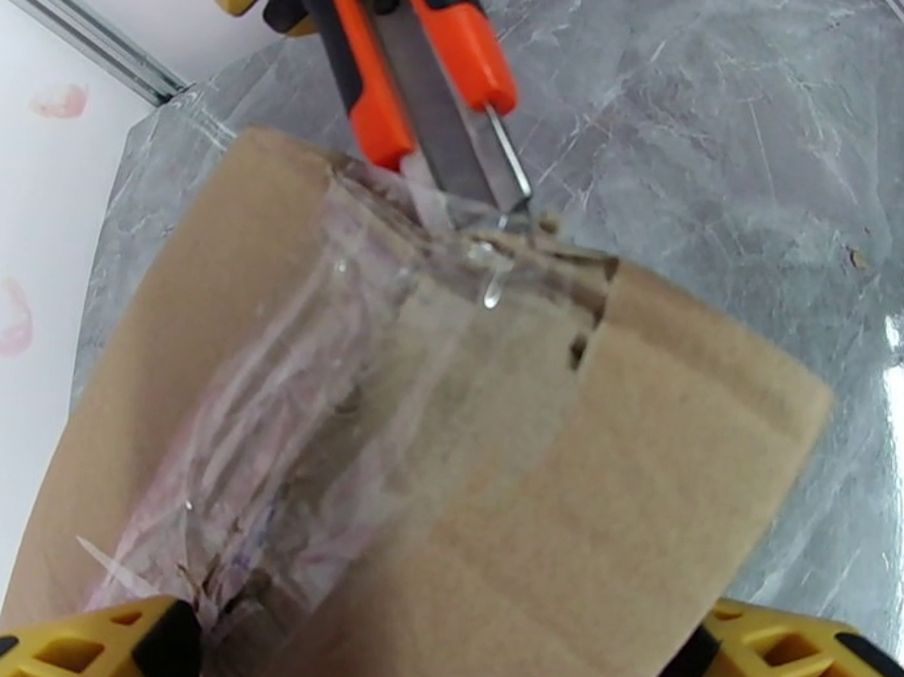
the utility knife offset left or right of the gripper ... Left 1mm.
axial distance tip to the utility knife ... 46mm.
gripper-frame offset to the express box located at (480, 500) ... Right 4mm, then up 37mm, then back 5mm.
